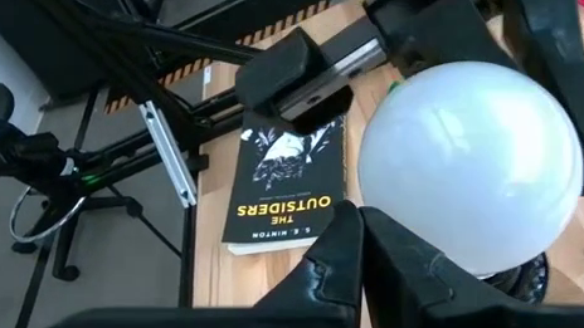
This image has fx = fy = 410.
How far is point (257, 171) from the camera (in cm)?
50.7
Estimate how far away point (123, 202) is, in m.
1.814
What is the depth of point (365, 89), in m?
0.552
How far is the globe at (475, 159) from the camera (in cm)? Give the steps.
Actual size ≈ 5.8 cm
Opposite edges: (384, 99), (568, 220)
Apparent size = sqrt((568 - 384)^2 + (220 - 99)^2) = 220 px
Distance = focal length * actual size / apparent size = 410 * 5.8 / 220 = 10.8 cm
